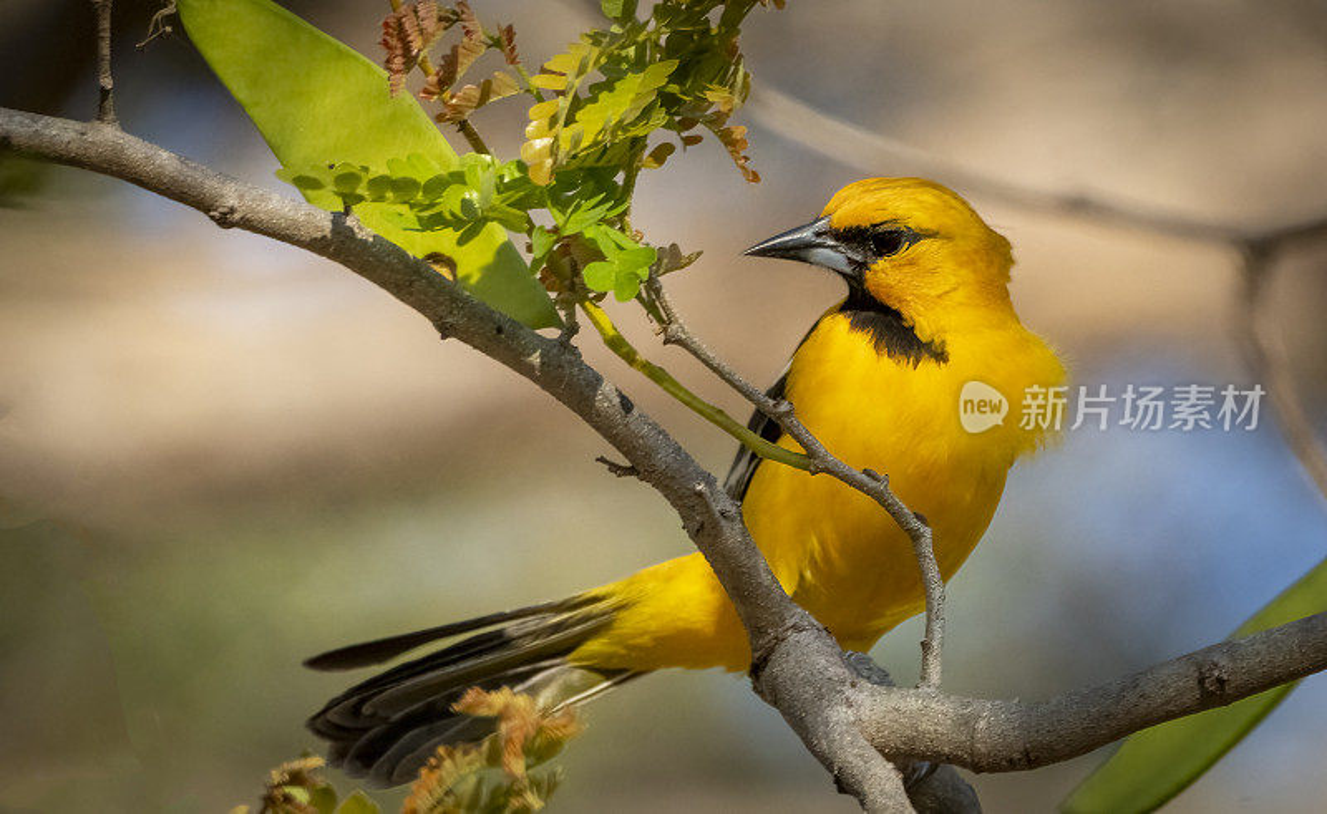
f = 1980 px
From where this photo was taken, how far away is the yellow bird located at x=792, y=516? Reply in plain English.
About 0.391 m.

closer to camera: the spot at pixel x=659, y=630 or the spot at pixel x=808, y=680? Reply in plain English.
Pretty sure it's the spot at pixel x=808, y=680.

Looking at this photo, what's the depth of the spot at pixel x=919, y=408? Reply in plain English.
The spot at pixel x=919, y=408 sits about 0.383 m away.

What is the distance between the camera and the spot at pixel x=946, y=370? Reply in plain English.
Approximately 0.386 m.

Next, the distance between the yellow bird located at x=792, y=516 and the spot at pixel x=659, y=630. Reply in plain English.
About 0.045 m apart.

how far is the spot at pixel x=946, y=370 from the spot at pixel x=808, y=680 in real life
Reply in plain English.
They're about 0.097 m apart.

